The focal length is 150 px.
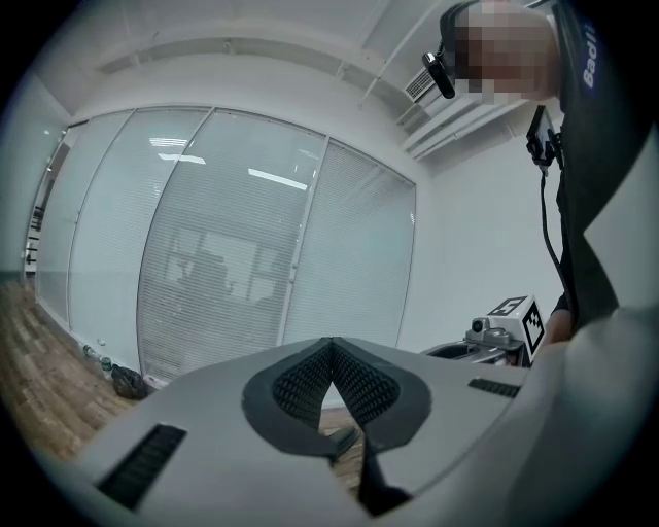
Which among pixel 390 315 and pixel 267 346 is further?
pixel 390 315

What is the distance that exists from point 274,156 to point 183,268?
42.88 inches

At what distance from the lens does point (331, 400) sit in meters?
1.13

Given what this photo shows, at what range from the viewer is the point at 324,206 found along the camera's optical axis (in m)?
1.21

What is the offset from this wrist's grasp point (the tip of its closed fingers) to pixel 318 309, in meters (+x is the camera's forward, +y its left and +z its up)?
(1.038, 0.074, -0.292)

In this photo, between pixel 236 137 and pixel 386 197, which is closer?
pixel 236 137

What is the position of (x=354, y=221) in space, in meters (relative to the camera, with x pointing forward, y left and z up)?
(1.290, -0.233, 0.360)

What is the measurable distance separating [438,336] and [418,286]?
0.53 meters

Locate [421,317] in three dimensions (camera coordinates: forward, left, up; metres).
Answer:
(1.449, -0.996, -0.569)

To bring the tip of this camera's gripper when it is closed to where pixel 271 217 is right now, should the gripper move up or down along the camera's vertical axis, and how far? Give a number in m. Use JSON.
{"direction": "up", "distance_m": 0.390}

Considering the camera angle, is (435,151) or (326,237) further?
(435,151)

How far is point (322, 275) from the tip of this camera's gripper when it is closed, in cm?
106.2

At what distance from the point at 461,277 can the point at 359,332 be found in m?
1.05

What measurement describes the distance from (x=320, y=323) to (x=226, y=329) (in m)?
0.69

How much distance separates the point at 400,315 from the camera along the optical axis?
141.3 centimetres

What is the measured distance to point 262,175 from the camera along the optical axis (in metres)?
1.05

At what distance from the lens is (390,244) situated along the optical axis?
1409 millimetres

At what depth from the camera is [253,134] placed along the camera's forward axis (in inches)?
40.50

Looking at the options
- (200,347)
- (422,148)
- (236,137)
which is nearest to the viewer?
(200,347)

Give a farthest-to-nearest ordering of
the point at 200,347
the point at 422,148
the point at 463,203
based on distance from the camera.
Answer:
the point at 422,148
the point at 463,203
the point at 200,347

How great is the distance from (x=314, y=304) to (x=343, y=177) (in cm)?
111.3

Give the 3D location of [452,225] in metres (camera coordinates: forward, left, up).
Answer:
(1.321, -1.284, 0.390)

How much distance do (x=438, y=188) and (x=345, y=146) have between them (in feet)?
3.98

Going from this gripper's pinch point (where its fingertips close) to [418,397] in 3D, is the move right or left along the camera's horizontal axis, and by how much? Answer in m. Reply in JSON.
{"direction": "right", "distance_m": 0.026}

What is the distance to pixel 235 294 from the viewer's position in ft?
3.17

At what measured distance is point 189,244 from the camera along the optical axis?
0.87 metres

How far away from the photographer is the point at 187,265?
858 millimetres
